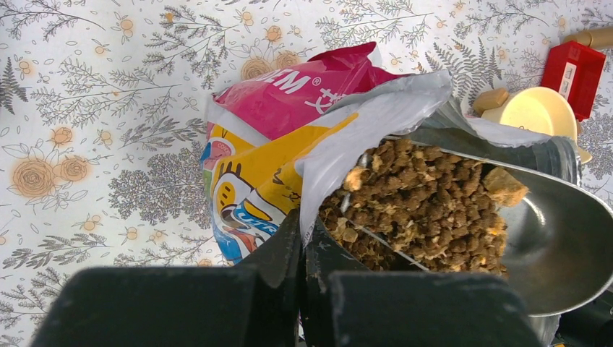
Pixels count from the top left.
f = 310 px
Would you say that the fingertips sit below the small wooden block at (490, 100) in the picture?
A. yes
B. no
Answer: A. yes
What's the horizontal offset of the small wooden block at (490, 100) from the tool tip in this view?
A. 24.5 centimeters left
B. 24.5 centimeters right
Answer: B. 24.5 centimeters right
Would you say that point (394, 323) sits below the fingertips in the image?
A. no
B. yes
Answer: B. yes
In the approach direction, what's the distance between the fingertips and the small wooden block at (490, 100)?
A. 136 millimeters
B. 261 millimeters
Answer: B. 261 millimeters
